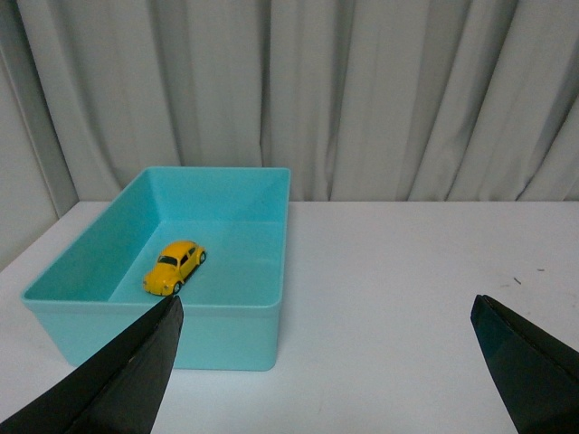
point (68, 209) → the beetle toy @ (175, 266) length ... 322 millimetres
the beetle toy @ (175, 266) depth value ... 455 millimetres
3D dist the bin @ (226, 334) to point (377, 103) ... 427 millimetres
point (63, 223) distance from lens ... 643 millimetres
